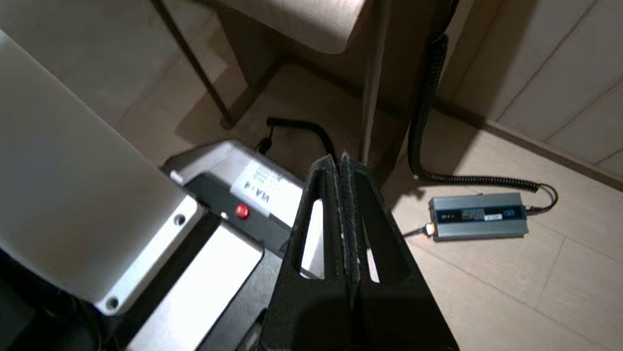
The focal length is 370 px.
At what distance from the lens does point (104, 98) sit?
50.09 inches

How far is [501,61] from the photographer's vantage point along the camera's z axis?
781 mm

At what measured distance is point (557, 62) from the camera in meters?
0.70

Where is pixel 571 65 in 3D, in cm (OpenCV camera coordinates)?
(48.5, -20.5, 69.1)

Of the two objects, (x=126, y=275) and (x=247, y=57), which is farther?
(x=247, y=57)

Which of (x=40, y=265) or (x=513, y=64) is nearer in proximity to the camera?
(x=40, y=265)

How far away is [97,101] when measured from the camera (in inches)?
50.03

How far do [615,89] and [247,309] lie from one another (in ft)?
2.50

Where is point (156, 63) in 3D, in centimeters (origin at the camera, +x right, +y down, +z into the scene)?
(-54.4, -39.3, 129.1)

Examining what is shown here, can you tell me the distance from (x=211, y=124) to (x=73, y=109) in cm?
95.6

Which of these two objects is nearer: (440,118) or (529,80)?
(529,80)

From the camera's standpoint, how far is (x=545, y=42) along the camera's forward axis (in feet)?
2.24

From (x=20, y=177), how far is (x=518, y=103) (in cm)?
93.3

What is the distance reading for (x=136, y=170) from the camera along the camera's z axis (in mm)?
307

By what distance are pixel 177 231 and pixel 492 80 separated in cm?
77.4

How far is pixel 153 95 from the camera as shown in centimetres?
124.7

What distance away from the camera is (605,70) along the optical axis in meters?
0.66

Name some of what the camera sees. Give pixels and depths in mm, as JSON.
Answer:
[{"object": "grey power box", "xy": [478, 216], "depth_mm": 924}]
